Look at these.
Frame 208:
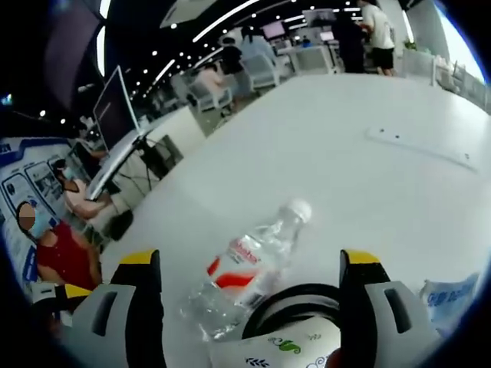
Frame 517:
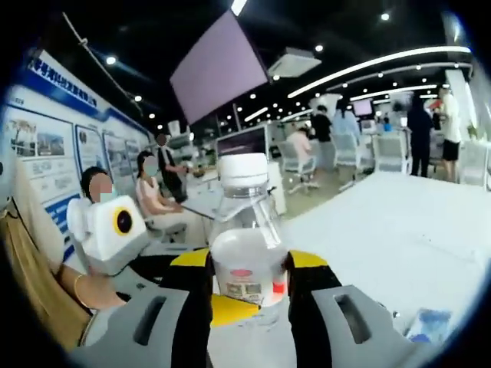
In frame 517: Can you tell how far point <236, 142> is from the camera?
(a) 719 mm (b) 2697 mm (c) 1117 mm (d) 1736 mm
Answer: (a)
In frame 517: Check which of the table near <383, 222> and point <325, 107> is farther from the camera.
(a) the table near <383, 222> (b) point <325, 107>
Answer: (b)
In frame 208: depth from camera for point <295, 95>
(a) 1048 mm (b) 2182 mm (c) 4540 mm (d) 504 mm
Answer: (d)
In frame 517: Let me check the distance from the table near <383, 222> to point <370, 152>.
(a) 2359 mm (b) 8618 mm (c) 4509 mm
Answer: (a)
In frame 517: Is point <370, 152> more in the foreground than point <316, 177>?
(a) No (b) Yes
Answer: (b)
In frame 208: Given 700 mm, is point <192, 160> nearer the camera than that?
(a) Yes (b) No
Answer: (a)
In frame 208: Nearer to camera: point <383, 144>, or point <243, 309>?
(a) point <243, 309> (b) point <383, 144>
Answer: (a)
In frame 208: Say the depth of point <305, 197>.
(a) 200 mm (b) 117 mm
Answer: (a)
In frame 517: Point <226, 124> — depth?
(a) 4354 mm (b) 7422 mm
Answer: (a)
